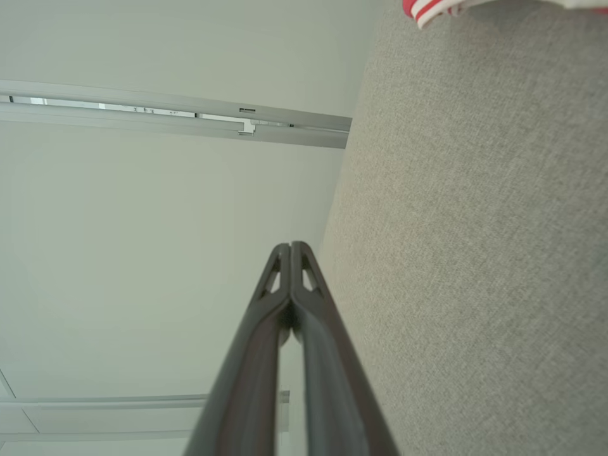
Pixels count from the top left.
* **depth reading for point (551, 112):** 5.2 inches.
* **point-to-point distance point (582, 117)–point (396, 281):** 5.7 inches.
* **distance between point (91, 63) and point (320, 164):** 19.4 inches.
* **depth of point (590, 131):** 4.6 inches.
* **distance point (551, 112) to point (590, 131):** 0.8 inches.
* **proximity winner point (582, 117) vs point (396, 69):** Point (582, 117).
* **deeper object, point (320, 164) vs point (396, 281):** Point (320, 164).
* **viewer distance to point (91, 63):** 21.0 inches.
